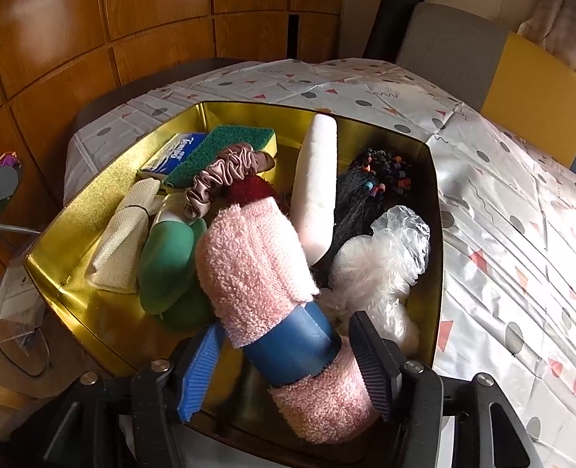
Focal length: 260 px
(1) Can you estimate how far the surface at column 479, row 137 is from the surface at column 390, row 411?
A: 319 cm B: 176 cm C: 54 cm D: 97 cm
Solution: C
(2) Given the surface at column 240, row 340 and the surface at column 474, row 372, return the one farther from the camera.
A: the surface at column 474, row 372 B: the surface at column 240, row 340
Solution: A
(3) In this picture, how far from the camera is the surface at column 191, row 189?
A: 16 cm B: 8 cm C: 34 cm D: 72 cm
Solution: A
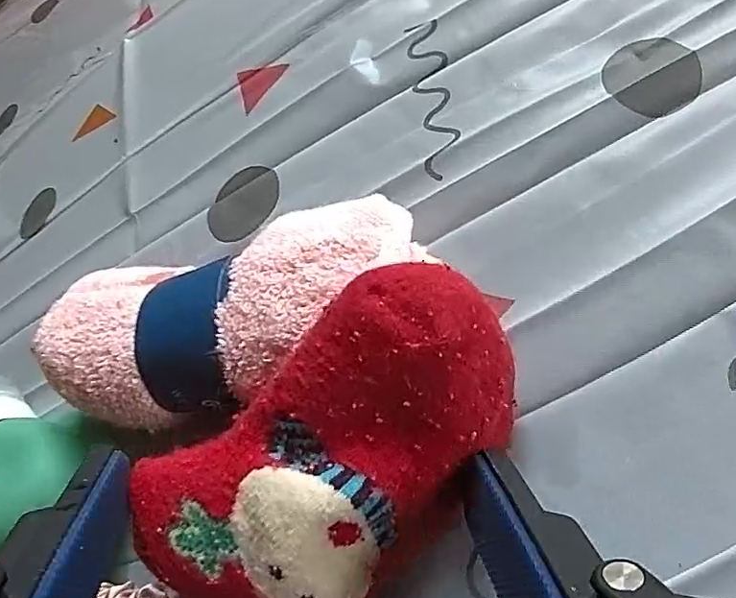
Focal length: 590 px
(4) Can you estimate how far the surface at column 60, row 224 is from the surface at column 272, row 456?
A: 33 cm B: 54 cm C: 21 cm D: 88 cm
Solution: C
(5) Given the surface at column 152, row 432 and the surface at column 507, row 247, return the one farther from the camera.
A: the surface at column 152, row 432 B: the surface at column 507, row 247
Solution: A
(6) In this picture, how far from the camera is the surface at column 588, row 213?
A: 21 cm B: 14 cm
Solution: B
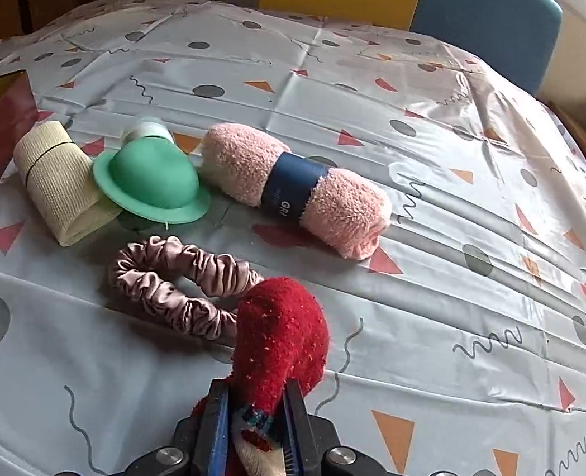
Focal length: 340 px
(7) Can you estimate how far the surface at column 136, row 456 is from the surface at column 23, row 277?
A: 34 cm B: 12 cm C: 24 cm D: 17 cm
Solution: B
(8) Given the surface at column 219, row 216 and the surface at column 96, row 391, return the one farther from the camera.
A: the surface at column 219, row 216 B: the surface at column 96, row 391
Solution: A
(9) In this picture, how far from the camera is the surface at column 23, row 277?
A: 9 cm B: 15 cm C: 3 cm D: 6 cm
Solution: B
